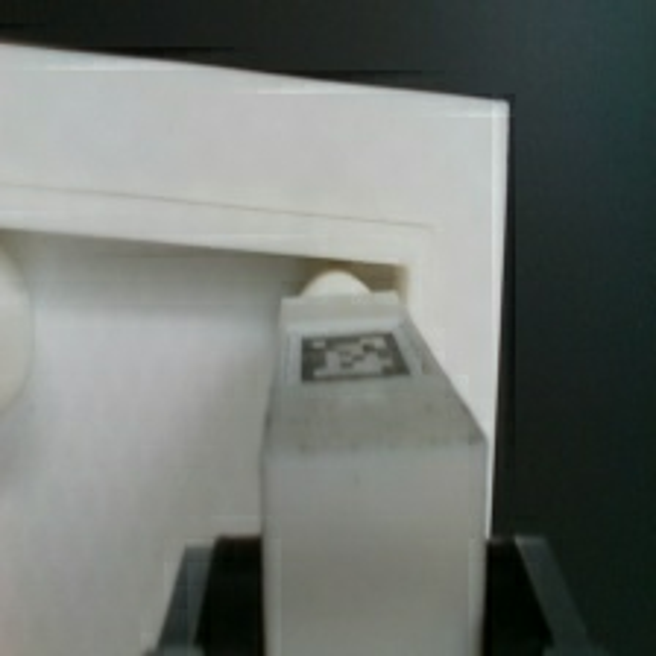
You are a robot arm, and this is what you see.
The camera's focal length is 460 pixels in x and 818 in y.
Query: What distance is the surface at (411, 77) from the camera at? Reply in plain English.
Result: The surface at (411, 77) has a depth from the camera of 6.0 in.
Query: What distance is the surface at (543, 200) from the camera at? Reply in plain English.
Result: The surface at (543, 200) has a depth from the camera of 6.2 in.
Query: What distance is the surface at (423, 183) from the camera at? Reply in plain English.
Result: The surface at (423, 183) has a depth from the camera of 5.0 in.
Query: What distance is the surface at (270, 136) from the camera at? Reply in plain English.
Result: The surface at (270, 136) has a depth from the camera of 4.8 in.
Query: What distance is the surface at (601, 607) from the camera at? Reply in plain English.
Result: The surface at (601, 607) has a depth from the camera of 6.6 in.
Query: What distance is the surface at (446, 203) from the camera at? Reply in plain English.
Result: The surface at (446, 203) has a depth from the camera of 5.0 in.
